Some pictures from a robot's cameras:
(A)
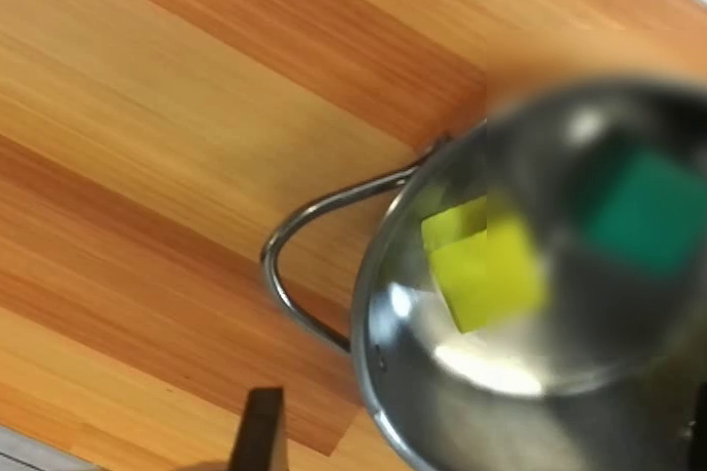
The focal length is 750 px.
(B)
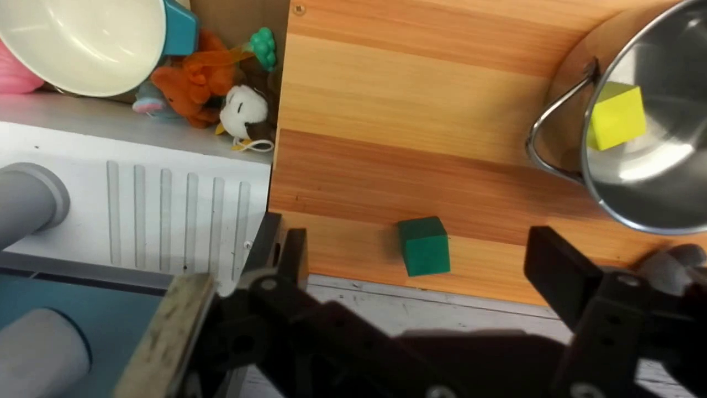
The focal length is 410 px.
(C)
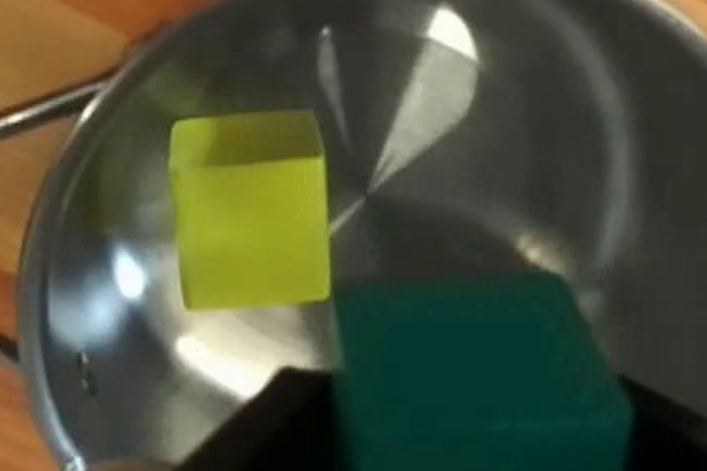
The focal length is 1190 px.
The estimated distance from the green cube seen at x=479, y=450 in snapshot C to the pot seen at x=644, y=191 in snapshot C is 0.109 m.
